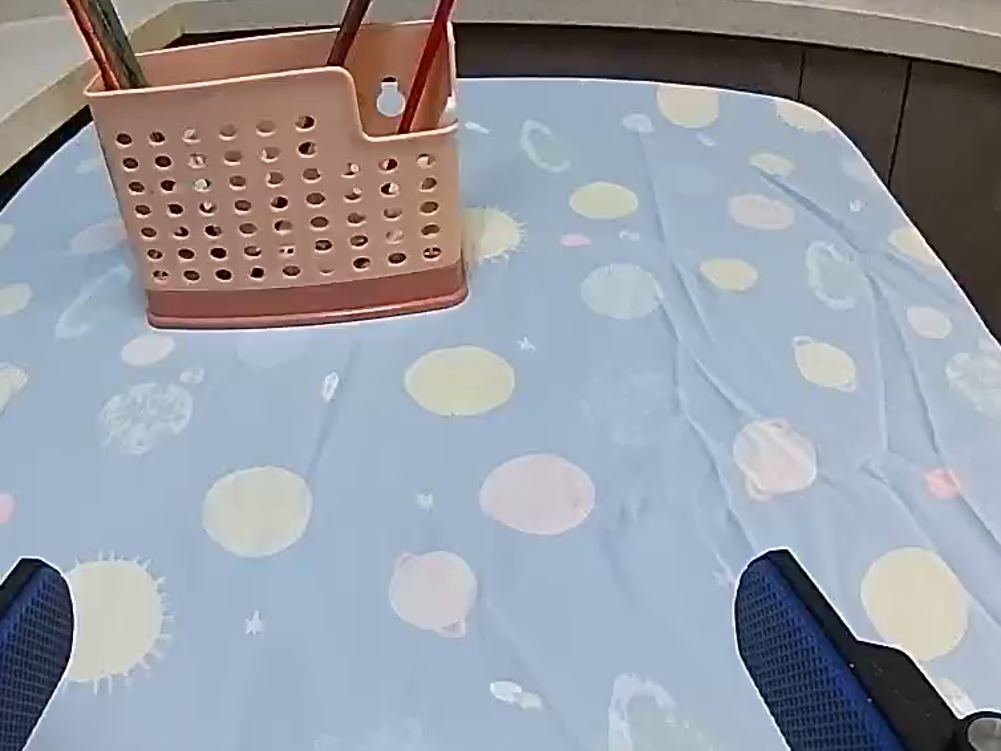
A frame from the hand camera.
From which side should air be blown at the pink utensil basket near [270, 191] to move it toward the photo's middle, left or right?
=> left
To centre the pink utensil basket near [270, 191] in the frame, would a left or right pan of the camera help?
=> left
